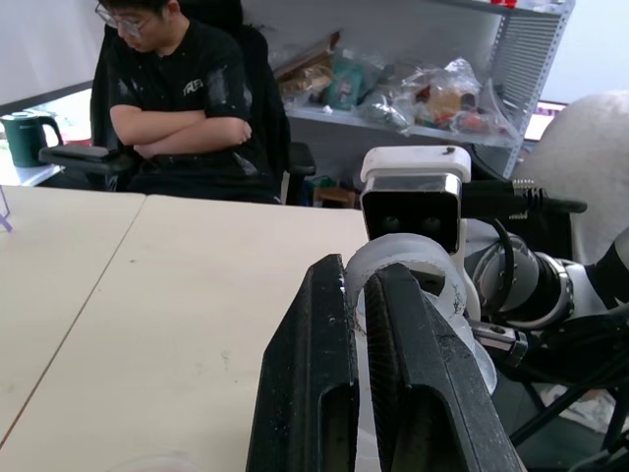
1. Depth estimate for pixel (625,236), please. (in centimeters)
Somewhere near 29.4 cm.
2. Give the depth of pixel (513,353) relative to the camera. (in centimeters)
About 15.4 cm from the camera.
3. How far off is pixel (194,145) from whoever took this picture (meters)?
Roughly 1.019 m from the viewpoint.
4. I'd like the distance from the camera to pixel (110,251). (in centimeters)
It's 48.5 cm away.
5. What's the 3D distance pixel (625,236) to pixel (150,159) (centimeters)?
Straight line: 105.0 cm.
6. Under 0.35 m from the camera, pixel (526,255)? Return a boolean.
True
